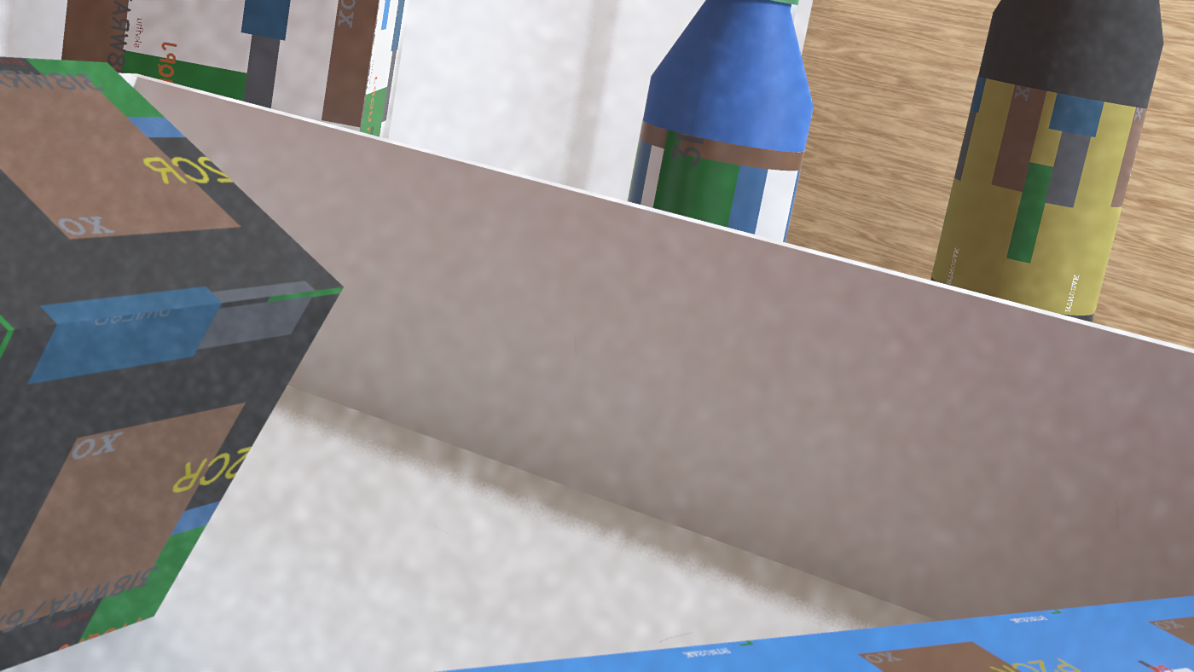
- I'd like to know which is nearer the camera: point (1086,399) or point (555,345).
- Point (1086,399).
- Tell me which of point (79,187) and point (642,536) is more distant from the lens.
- Point (642,536).
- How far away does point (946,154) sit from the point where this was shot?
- 394.6 centimeters.
